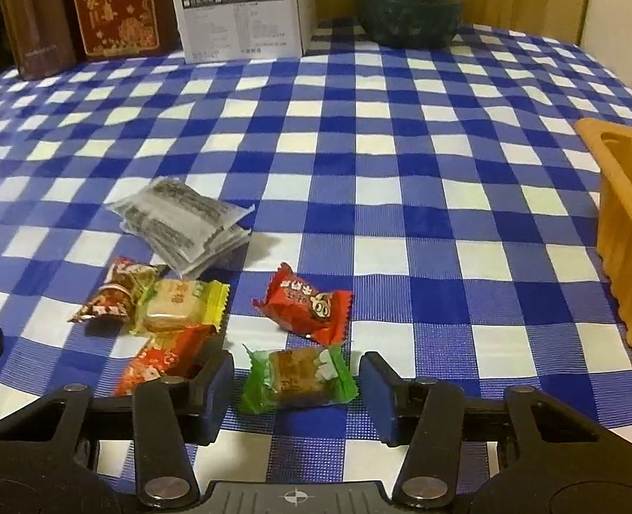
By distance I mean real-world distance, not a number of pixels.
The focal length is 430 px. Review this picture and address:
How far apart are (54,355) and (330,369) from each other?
0.134 metres

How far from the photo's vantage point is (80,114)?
0.370 m

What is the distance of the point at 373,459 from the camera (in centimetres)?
15.1

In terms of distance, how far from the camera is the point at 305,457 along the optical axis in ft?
0.499

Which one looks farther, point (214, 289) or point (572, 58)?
point (572, 58)

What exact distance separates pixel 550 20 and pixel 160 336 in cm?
65.1

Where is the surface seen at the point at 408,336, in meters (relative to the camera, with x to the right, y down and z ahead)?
(0.041, 0.035, 0.191)

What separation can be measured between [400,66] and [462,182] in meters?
0.205

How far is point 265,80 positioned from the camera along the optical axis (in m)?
0.394

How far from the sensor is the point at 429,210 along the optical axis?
25.2 centimetres

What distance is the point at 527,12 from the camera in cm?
50.6

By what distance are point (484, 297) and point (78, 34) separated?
561 mm

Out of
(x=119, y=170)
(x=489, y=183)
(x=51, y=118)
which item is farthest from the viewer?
(x=51, y=118)

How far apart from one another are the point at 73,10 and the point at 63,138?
0.250 metres

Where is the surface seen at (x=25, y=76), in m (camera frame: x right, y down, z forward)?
(-0.384, -0.243, 0.456)

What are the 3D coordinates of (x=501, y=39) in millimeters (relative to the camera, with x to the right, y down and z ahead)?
(250, -287, 497)

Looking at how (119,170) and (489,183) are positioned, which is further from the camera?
(119,170)

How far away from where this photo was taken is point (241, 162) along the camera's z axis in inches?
11.57

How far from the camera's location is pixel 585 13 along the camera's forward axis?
49.2 centimetres

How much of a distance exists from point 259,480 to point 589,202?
0.264m

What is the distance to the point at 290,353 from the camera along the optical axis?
166 millimetres

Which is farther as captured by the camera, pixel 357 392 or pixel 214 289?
pixel 214 289

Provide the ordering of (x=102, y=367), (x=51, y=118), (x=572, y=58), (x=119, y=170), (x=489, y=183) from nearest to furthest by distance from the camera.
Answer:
(x=102, y=367) → (x=489, y=183) → (x=119, y=170) → (x=51, y=118) → (x=572, y=58)
